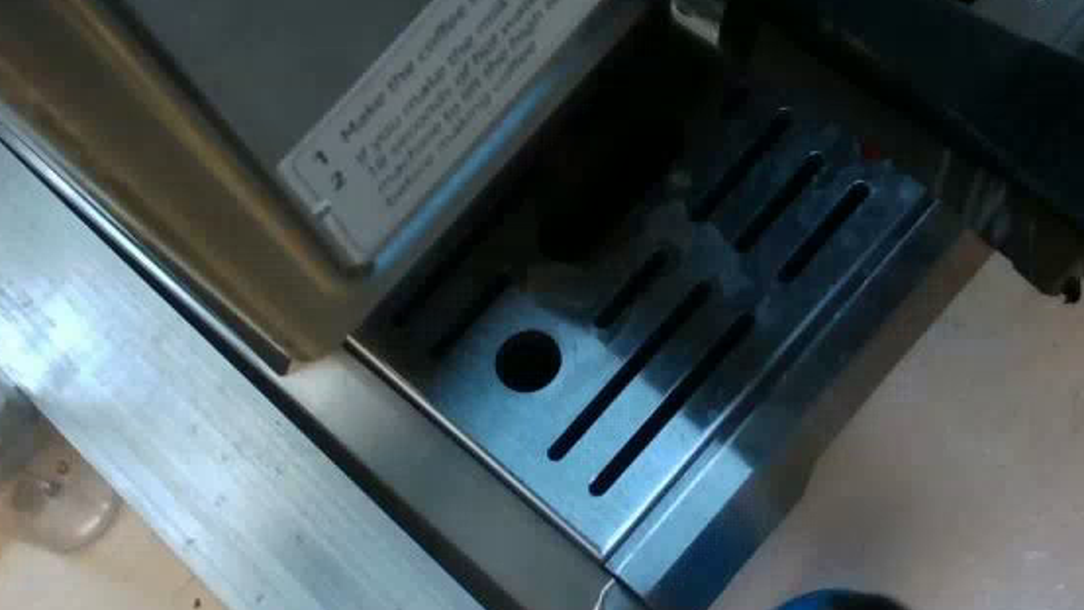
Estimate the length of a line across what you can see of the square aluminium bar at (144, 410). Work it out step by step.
True span ≈ 4.9 cm
Edge pixels: (94, 463), (209, 343)
Apparent span = √((209 - 94)² + (463 - 343)²) = 166 px
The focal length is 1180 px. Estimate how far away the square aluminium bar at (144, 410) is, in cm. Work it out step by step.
Distance from the camera = focal length × true span / apparent span = 1180 × 4.9 / 166 = 34.8 cm
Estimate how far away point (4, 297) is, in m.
0.38
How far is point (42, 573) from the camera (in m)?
0.41
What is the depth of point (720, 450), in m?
0.32
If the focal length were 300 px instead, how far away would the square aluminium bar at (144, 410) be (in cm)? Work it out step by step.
Distance from the camera = focal length × true span / apparent span = 300 × 4.9 / 166 = 8.9 cm
